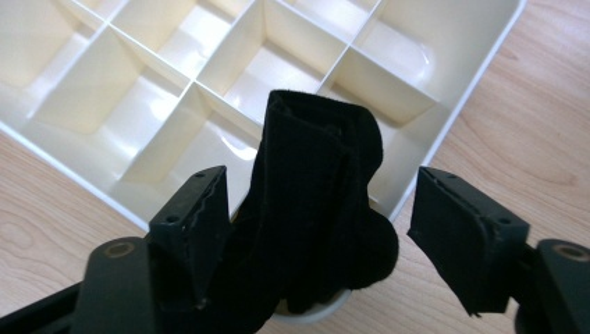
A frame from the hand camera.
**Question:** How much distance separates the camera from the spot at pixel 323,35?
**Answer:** about 6.5 in

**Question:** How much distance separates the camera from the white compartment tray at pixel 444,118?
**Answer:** about 5.2 in

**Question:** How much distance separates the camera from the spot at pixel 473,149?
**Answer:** about 8.1 in

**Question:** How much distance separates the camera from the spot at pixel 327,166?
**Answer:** about 3.2 in

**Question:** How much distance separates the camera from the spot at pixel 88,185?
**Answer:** about 4.7 in

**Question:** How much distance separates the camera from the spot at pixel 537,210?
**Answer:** about 8.0 in

